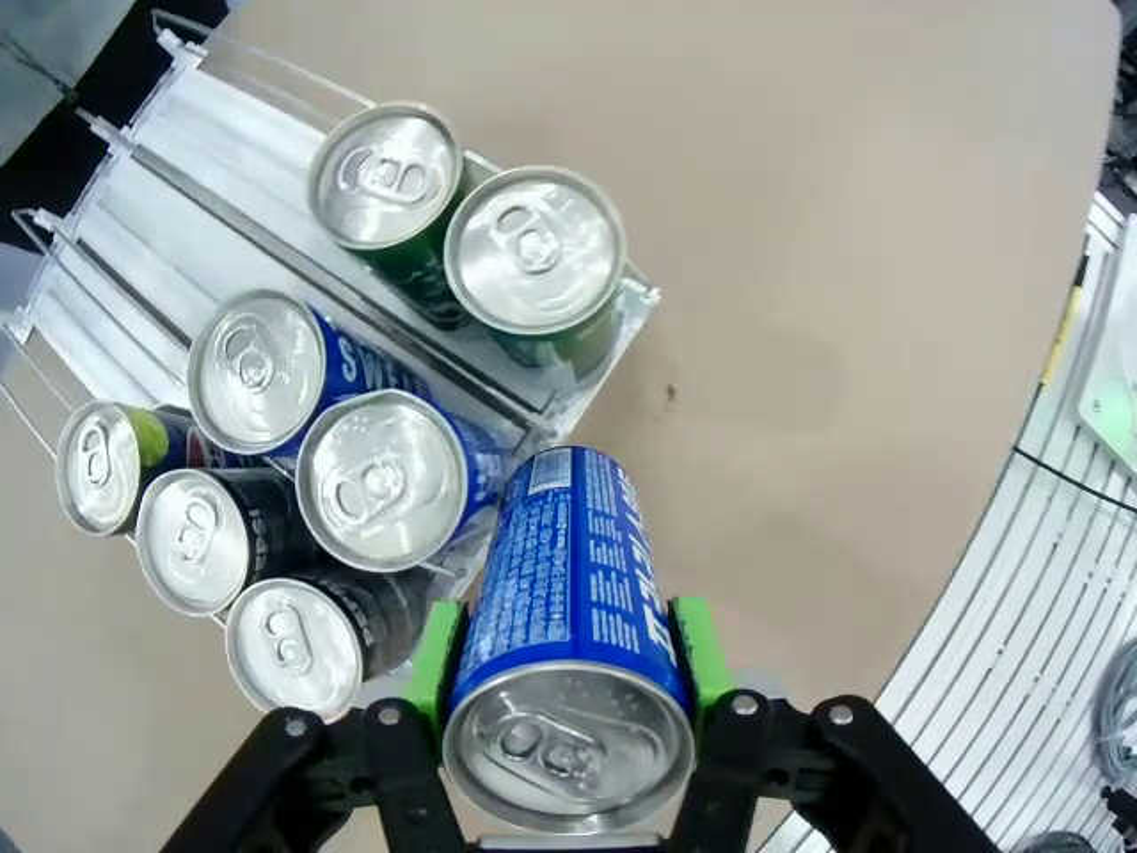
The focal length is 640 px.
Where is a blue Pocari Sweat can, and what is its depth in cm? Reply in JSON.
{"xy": [569, 587], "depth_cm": 12.7}
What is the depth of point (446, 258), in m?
0.178
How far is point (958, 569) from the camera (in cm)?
44.0
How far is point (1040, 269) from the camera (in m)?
0.317
